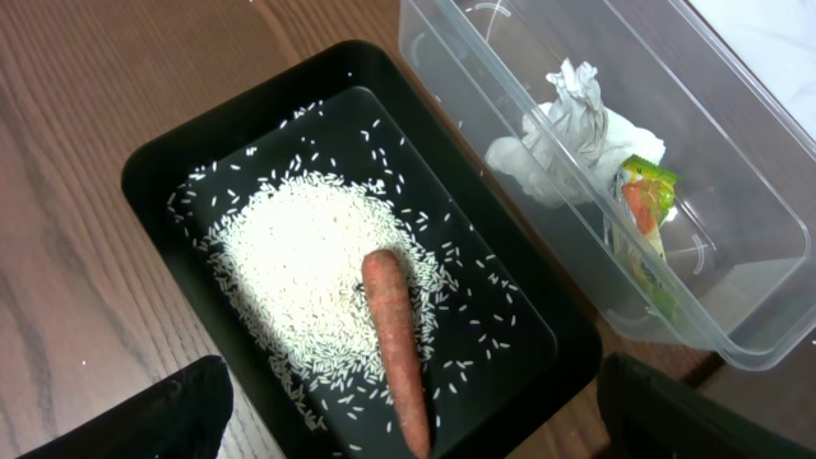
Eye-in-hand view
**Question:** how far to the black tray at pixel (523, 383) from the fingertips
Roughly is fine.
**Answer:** 209 mm

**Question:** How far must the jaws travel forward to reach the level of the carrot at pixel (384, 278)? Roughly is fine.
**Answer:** 147 mm

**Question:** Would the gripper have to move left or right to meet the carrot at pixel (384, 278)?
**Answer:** left

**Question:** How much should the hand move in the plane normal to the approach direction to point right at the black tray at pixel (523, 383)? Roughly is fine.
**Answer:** 76 mm right, 142 mm down

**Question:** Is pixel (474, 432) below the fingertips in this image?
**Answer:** yes

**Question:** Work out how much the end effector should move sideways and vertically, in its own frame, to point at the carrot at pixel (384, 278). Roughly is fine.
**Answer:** 16 mm left, 68 mm down

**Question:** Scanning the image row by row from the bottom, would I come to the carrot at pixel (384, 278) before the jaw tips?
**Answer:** no

